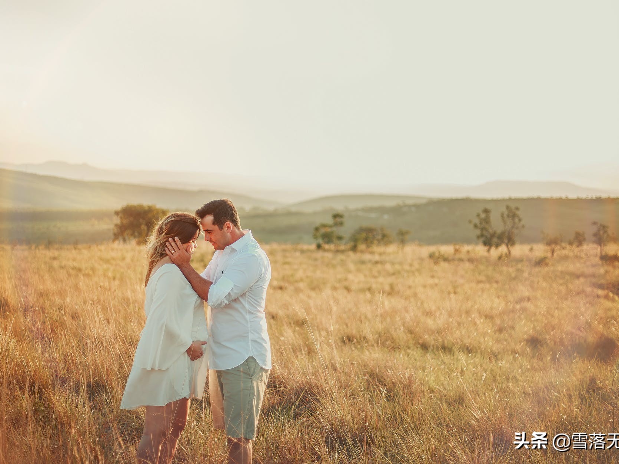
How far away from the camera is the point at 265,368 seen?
3.00 m

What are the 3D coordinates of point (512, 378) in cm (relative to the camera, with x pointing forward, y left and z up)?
(503, -257, -186)

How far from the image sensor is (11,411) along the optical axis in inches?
137

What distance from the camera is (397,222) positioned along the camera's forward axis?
258ft

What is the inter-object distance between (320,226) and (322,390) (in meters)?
25.3

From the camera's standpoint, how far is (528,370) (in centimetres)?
556

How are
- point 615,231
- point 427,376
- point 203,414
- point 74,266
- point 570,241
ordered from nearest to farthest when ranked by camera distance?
1. point 203,414
2. point 427,376
3. point 74,266
4. point 615,231
5. point 570,241

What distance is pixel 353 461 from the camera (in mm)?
3308

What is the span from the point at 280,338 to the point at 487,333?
414 centimetres

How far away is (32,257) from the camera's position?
11256 mm

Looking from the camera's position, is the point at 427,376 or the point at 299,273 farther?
the point at 299,273

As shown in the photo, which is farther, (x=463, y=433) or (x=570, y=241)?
(x=570, y=241)

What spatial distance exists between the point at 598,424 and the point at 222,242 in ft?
12.8

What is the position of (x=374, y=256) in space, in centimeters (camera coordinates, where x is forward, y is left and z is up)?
(2365, -387, -144)

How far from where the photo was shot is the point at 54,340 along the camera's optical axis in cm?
524

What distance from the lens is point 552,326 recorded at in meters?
7.70

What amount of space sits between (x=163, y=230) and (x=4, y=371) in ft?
8.82

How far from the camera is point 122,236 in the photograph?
84.6ft

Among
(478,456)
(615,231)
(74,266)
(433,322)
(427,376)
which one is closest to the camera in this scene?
(478,456)

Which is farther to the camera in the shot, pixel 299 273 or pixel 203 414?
pixel 299 273

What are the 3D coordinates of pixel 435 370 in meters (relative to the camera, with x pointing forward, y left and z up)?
(5.37, -1.70, -1.87)

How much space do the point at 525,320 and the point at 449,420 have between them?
5.46 meters

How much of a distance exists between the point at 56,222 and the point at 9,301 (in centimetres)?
2009
